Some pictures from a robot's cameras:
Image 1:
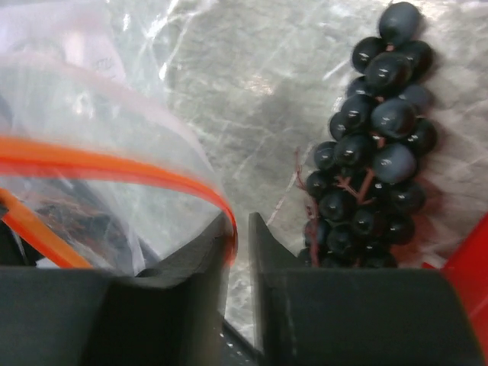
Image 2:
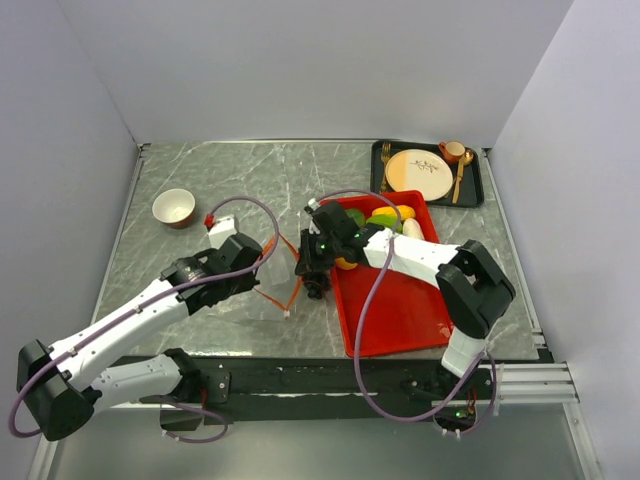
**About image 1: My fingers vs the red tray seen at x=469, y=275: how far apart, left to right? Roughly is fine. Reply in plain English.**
The arm's lateral step to align the jaws with the red tray seen at x=469, y=275 is 0.08 m to the right.

